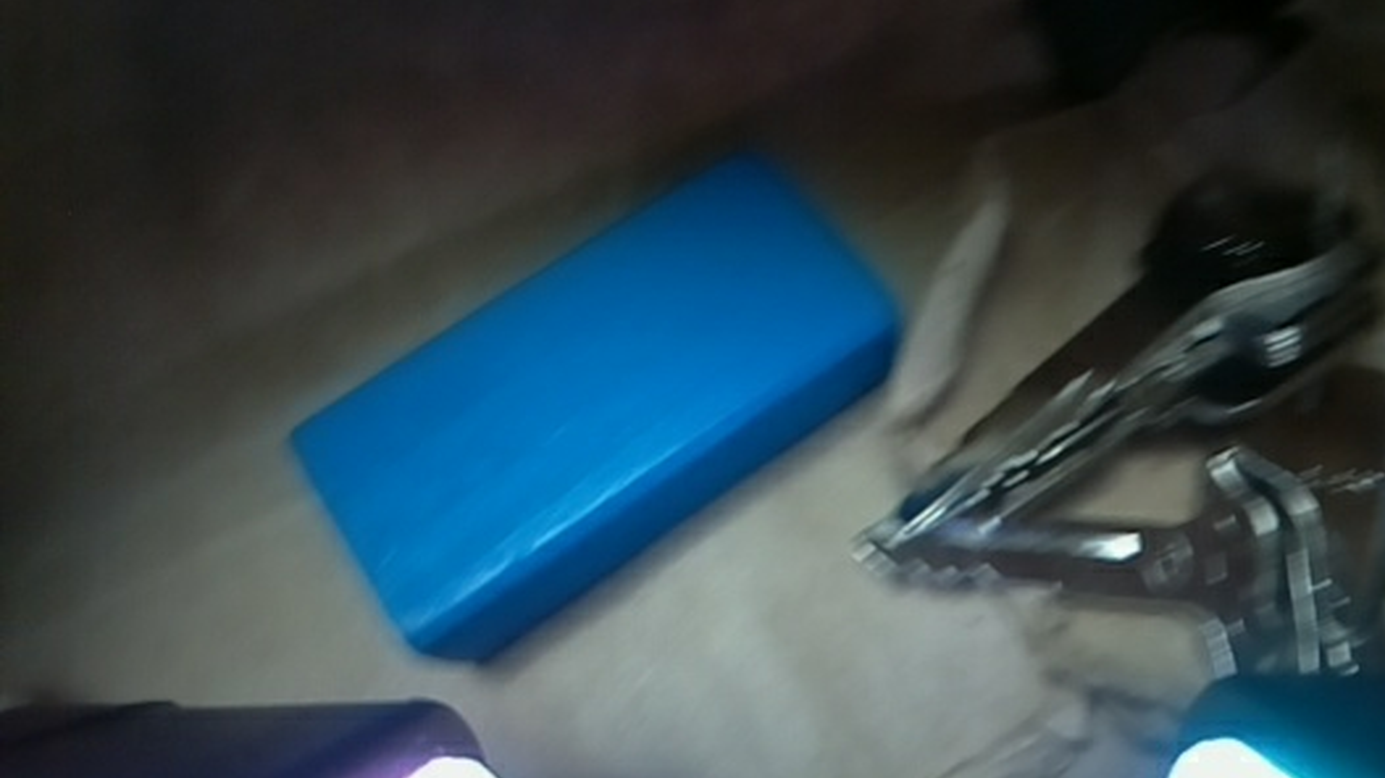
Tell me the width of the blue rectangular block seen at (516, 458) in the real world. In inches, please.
1.2
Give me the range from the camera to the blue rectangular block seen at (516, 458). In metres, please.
0.088
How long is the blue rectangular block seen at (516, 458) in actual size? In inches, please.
2.4
